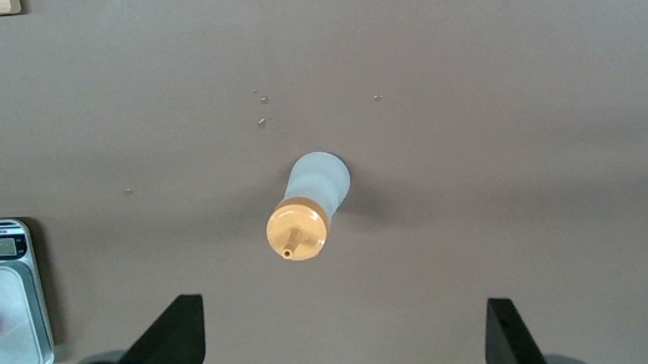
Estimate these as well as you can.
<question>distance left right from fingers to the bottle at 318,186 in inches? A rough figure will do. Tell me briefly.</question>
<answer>Close to 2 inches left.</answer>
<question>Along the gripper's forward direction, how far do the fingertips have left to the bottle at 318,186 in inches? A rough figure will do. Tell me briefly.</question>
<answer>13 inches from the fingertips.</answer>
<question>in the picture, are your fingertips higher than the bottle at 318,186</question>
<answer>No.</answer>
